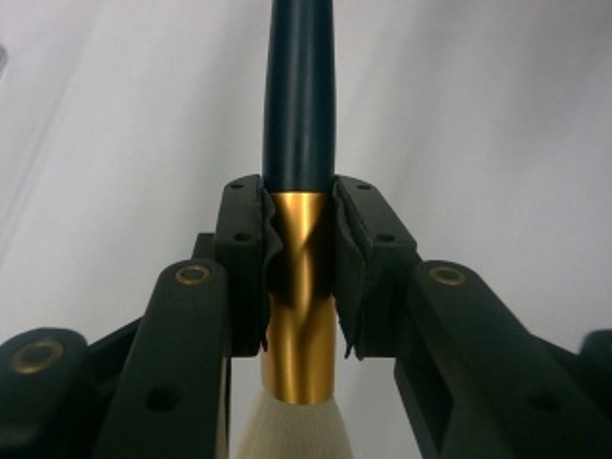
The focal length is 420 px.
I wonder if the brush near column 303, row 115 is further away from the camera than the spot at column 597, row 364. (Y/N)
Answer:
Y
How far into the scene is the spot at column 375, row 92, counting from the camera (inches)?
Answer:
7.7
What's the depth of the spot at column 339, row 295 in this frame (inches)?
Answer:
3.9
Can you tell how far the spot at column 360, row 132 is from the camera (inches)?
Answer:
7.6
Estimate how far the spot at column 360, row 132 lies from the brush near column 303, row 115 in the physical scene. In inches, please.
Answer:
3.8
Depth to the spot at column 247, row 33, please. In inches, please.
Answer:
7.8
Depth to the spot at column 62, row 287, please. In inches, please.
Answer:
7.4
